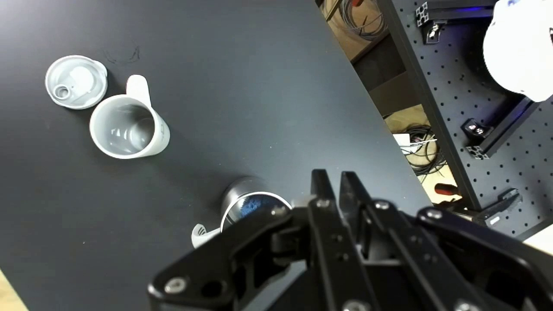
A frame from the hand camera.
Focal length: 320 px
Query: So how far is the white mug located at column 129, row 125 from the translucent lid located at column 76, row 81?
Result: 11.0 centimetres.
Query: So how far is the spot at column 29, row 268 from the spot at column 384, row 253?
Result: 62.1 centimetres.
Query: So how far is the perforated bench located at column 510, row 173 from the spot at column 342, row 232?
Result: 63.4 centimetres.
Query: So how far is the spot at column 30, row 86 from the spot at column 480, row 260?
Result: 64.6 centimetres.
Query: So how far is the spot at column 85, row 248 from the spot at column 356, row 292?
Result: 58.2 centimetres.
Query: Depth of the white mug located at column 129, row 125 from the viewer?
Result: 52.0 centimetres.
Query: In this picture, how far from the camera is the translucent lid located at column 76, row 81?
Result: 51.6 centimetres.
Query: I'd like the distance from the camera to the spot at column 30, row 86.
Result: 52.0 centimetres.
